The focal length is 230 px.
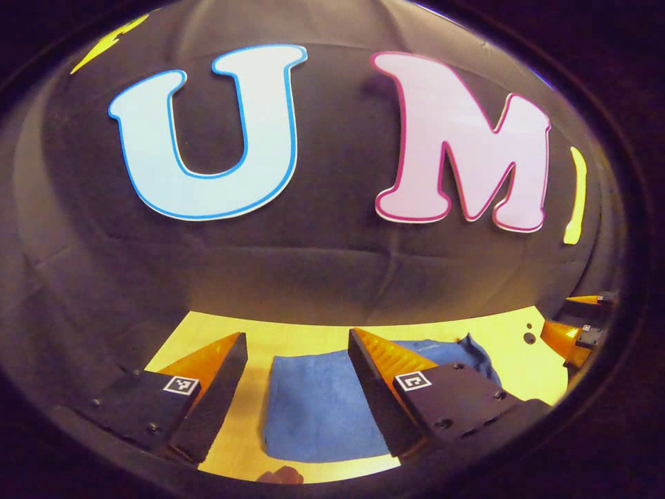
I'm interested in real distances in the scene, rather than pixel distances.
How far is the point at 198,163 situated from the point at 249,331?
15.34 inches

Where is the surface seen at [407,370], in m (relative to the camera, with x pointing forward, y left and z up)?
(0.090, -0.040, -0.066)

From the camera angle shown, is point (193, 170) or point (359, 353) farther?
point (193, 170)

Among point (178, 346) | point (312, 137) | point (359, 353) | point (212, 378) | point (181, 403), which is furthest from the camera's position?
point (178, 346)

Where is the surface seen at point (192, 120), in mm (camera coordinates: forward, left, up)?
(177, 153, 176)

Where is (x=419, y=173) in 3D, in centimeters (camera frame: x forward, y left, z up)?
(25.0, -11.3, 10.7)

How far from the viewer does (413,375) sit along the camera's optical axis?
78mm

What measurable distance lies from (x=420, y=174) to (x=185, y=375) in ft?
1.008

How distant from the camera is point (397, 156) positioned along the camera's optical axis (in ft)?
0.774

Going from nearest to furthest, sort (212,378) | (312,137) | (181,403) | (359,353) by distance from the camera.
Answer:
(181,403) < (212,378) < (359,353) < (312,137)

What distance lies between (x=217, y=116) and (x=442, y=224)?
33.2 cm

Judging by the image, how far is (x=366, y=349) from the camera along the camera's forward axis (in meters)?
0.116

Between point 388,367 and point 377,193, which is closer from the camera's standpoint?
point 388,367

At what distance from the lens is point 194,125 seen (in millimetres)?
182

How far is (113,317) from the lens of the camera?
367 millimetres

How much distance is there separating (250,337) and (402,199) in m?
0.413

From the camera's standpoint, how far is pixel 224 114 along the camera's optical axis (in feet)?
0.601

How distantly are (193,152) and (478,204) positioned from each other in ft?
1.249

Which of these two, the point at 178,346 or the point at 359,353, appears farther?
the point at 178,346

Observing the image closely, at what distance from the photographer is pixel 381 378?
86 millimetres

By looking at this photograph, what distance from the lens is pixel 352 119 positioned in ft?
0.659

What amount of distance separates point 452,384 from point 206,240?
0.333m

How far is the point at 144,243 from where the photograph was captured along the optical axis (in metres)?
0.279
